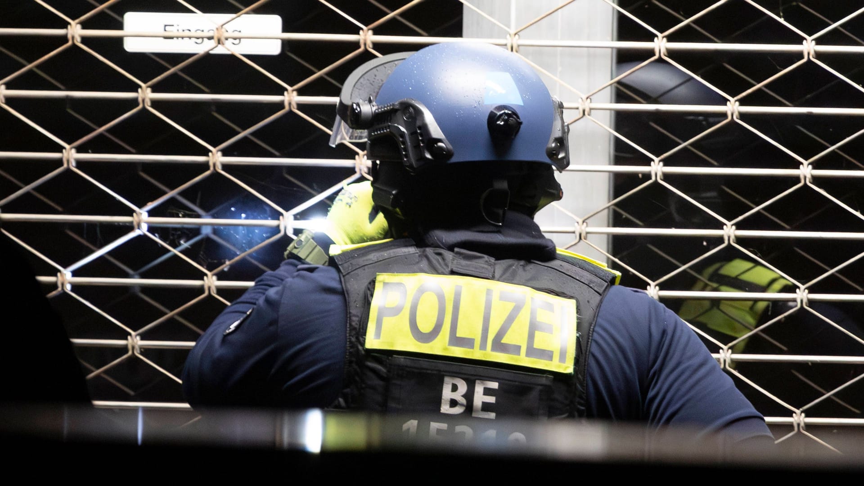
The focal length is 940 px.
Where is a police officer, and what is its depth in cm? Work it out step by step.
Position in the image: (455, 276)
Edges: (304, 233), (762, 419)
Size in pixels = sqrt((762 - 304)^2 + (419 - 233)^2) = 494 px
True size ≈ 60.5 cm
Distance from the camera = focal length * true size / size in pixels = 940 * 60.5 / 494 = 115.1 cm
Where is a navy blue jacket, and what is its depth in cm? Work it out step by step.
Position in the image: (313, 355)
Edges: (200, 338), (727, 377)
Size in pixels = sqrt((727 - 200)^2 + (377 - 338)^2) = 528 px
True size ≈ 64.0 cm
Distance from the camera = focal length * true size / size in pixels = 940 * 64.0 / 528 = 113.9 cm
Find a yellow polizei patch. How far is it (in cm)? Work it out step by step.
Position in the image: (473, 320)
Edges: (372, 306), (574, 334)
Size in pixels = sqrt((574 - 372)^2 + (334 - 306)^2) = 204 px
True size ≈ 24.1 cm
Distance from the camera = focal length * true size / size in pixels = 940 * 24.1 / 204 = 111.0 cm
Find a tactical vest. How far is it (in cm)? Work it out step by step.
Position in the image: (467, 330)
Edges: (348, 325), (589, 338)
Size in pixels = sqrt((589 - 348)^2 + (338 - 325)^2) = 241 px
True size ≈ 28.5 cm
Distance from the camera = focal length * true size / size in pixels = 940 * 28.5 / 241 = 111.2 cm
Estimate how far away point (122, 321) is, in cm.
163.5
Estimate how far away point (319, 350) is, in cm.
113.1
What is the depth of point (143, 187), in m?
1.592
